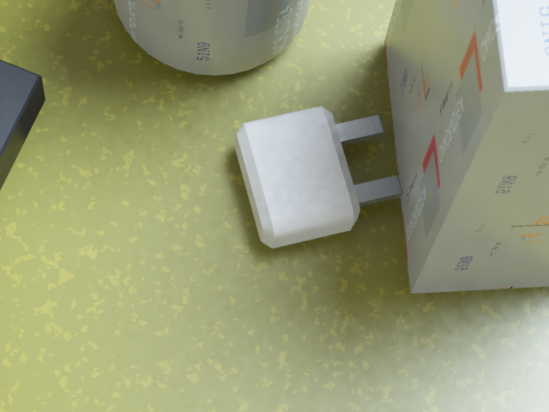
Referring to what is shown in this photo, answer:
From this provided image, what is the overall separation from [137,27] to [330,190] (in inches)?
3.31

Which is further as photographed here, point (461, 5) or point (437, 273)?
point (437, 273)

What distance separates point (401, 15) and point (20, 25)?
13.1 cm

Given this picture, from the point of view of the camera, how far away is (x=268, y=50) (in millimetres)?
564

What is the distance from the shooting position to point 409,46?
533 mm

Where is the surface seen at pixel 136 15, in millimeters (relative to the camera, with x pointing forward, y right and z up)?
(552, -45, 62)

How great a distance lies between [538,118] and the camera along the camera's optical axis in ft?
1.373

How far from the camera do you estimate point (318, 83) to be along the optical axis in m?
0.578

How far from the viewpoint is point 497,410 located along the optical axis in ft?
1.782

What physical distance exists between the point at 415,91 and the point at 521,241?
0.187ft

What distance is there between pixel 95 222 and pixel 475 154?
162mm

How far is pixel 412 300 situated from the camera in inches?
21.81

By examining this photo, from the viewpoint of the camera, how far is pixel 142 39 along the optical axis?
1.853 feet

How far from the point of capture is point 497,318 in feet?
1.816

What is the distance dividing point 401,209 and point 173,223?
75 millimetres

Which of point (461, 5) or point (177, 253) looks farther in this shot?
point (177, 253)

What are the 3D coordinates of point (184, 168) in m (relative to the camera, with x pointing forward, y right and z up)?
(0.565, -0.030, 0.012)

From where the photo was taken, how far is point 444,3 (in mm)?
471

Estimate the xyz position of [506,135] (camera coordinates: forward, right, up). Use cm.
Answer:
(42.8, 5.8, 1.8)

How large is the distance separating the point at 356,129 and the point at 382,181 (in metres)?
0.020

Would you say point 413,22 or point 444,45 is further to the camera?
point 413,22
